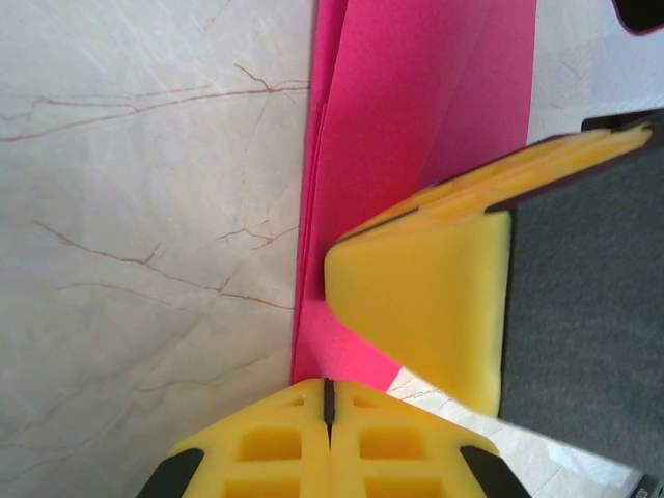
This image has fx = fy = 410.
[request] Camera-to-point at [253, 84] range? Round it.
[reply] 8 cm
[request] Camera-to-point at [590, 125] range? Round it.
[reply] 12 cm
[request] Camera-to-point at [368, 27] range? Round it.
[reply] 9 cm
